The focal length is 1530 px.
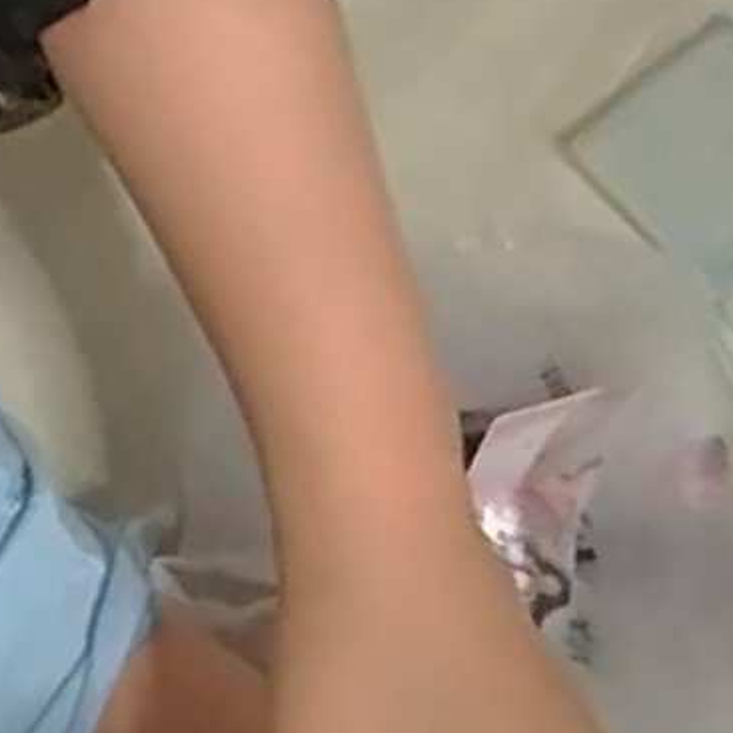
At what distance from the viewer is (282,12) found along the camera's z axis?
12.14 inches

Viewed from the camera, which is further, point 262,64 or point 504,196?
point 504,196

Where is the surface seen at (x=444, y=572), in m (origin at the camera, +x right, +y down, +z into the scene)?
(0.015, 0.039, 0.299)

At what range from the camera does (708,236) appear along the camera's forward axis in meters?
0.587

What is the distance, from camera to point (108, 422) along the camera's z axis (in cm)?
57.6

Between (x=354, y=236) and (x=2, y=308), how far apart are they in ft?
1.021

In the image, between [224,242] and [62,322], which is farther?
[62,322]

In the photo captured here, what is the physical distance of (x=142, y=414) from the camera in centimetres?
57.6

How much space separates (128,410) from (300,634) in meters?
0.295

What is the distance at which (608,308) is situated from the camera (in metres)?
0.569

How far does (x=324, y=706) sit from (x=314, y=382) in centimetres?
6.2

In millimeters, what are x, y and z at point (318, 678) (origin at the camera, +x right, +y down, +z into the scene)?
(-9, 58, 292)

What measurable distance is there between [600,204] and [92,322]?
0.662 ft

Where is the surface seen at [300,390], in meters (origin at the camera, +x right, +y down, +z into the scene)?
(-0.013, 0.005, 0.305)

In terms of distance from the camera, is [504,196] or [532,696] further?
[504,196]

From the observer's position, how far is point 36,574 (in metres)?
0.423

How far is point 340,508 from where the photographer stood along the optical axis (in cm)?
29.9

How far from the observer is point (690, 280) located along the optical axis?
578mm

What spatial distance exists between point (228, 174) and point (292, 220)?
0.052 ft

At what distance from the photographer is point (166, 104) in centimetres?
30.6

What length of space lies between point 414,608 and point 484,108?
353 mm
